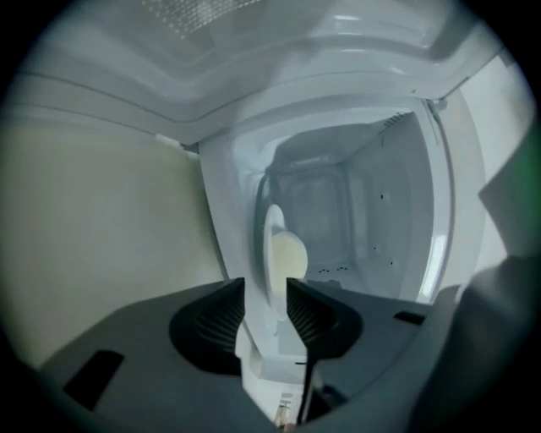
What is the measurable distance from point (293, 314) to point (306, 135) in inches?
8.24

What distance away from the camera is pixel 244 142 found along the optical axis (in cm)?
10.3

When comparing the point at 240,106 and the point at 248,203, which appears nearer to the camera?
the point at 240,106

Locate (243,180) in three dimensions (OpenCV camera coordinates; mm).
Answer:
(-28, -36, 125)

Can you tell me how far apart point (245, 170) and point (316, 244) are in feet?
0.969

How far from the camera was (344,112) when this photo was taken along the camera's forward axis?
7.3 cm

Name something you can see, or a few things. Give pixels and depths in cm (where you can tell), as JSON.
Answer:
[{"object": "cavity walls", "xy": [372, 211], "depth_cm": 21.9}, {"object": "plate", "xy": [273, 246]}]

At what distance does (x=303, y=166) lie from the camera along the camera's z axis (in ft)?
0.964

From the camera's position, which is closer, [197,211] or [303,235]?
[197,211]

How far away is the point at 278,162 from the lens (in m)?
0.248

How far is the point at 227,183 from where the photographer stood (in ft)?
0.349

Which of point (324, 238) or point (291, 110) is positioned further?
point (324, 238)

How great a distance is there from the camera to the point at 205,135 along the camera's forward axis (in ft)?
0.279

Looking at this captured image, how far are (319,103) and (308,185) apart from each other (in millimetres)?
263

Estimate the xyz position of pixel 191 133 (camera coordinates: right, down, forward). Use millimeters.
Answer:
(-60, -62, 77)

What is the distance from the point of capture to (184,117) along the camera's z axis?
0.198ft

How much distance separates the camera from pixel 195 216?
0.394 feet

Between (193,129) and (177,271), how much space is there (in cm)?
11.5
